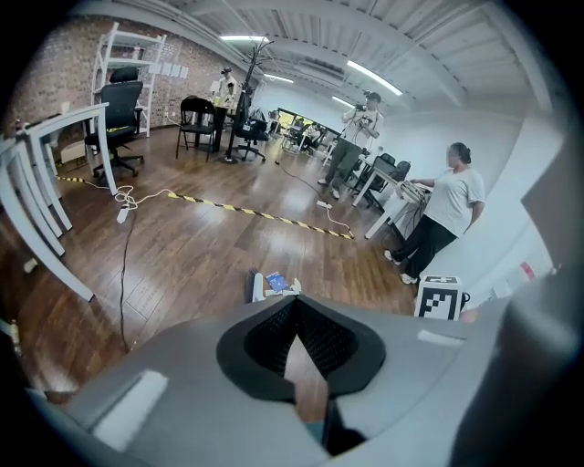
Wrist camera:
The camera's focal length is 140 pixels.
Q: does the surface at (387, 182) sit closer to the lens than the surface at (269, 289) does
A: no
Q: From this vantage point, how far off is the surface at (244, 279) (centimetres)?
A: approximately 73.8 centimeters
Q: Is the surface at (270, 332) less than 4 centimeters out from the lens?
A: no
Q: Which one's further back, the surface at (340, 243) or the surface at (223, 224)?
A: the surface at (340, 243)
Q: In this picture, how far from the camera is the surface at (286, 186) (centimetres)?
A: approximately 184.3 centimeters
